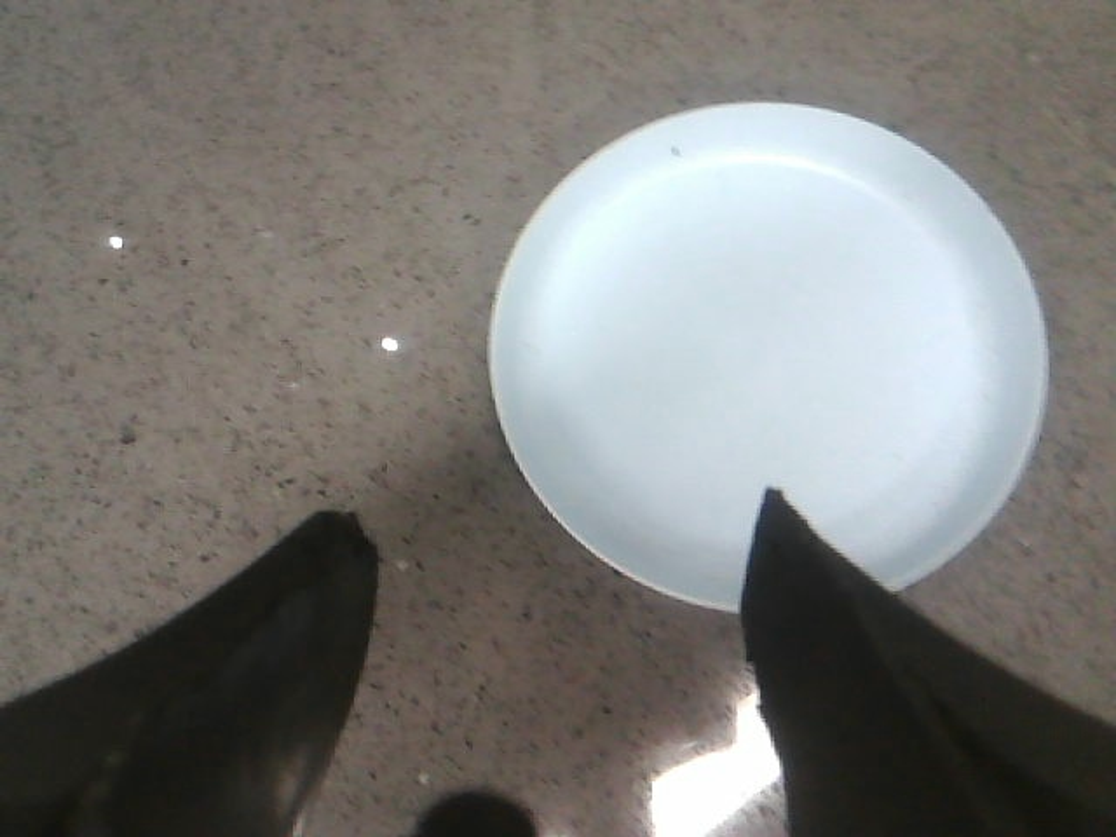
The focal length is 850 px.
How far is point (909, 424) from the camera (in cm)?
29.4
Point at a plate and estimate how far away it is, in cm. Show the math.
Location: (761, 295)
Edges: (492, 387), (1040, 317)
Apparent span = √((1040 - 492)² + (387 - 317)²) = 552 px
Physical span ≈ 18.4 cm
Depth = focal length · physical span / apparent span = 850 · 18.4 / 552 = 28.3 cm
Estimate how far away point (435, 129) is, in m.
0.34
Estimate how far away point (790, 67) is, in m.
0.34
